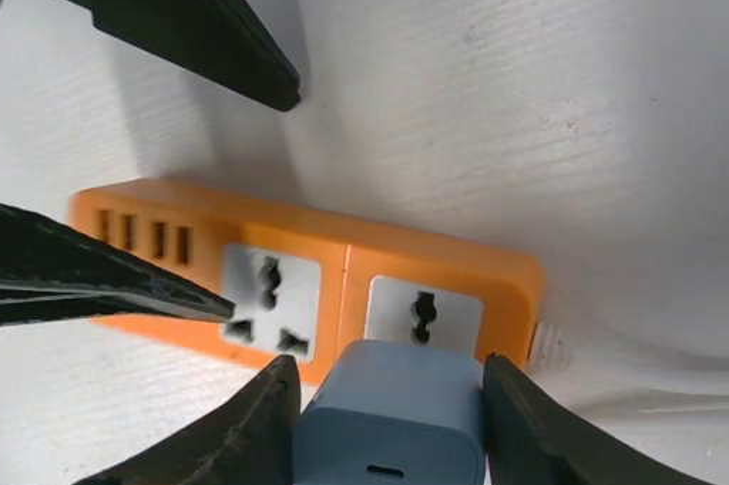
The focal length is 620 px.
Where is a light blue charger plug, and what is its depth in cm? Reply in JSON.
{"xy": [387, 433], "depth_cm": 12.9}
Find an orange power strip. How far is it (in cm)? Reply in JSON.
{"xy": [333, 279], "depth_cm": 18.4}
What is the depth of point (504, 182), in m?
0.193
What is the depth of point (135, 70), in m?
0.229
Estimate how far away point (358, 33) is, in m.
0.198
